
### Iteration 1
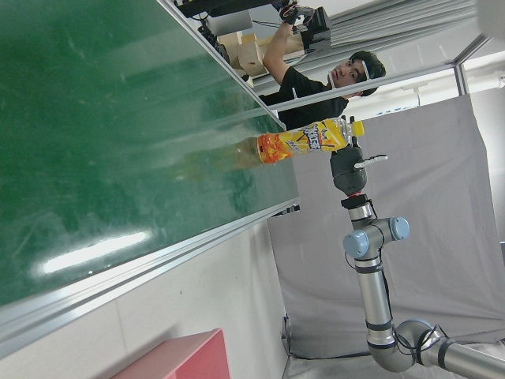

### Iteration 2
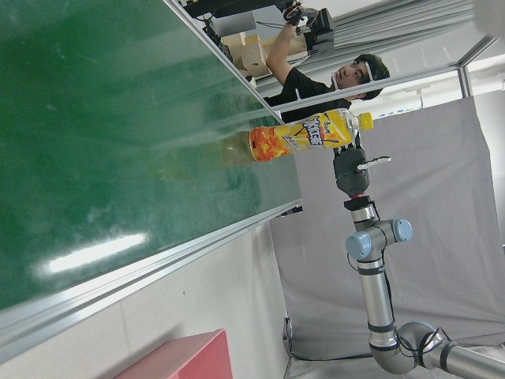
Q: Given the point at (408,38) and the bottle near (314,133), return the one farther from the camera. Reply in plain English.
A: Comparing how far the point at (408,38) and the bottle near (314,133) are from the camera, the farther is the point at (408,38).
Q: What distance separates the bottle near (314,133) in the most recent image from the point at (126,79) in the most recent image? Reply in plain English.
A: A string stretched from the bottle near (314,133) in the most recent image to the point at (126,79) in the most recent image would measure 46.5cm.
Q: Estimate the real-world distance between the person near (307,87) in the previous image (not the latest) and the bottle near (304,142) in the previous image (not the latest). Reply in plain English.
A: The direct distance between the person near (307,87) in the previous image (not the latest) and the bottle near (304,142) in the previous image (not the latest) works out to 95.1cm.
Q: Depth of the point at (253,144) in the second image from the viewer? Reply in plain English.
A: The point at (253,144) in the second image lies at roughly 66.9cm from the camera.
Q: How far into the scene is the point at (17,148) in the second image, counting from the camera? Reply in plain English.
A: Relative to the camera, the point at (17,148) in the second image sits at a depth of 16.9cm.
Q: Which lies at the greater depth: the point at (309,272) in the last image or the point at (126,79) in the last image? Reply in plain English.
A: Between the point at (309,272) in the last image and the point at (126,79) in the last image, the more distant from the lens is the point at (309,272) in the last image.
